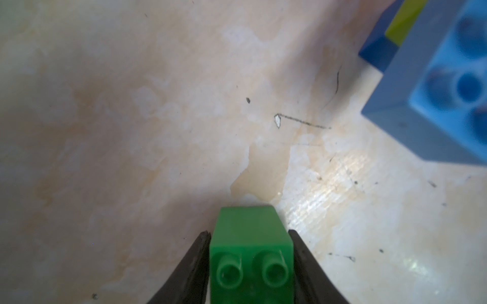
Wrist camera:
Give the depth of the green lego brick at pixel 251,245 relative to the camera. Around 0.065 m
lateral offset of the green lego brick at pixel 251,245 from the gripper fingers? 0.002 m right
